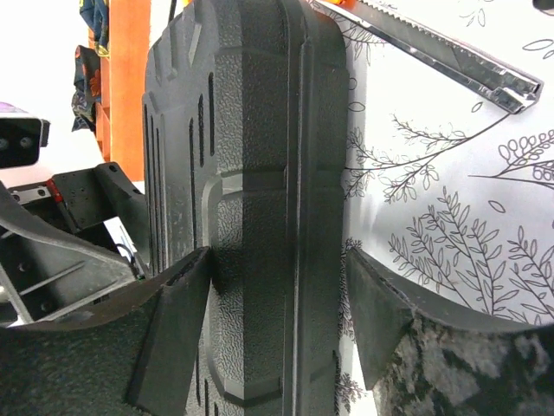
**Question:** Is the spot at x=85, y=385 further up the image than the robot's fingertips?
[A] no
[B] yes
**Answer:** [A]

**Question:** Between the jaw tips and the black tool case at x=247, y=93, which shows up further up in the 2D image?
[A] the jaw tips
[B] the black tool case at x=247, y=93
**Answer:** [B]

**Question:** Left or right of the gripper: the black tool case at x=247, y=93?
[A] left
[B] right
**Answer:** [A]

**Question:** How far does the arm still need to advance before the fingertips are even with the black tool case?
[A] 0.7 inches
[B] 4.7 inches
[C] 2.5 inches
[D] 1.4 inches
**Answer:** [D]

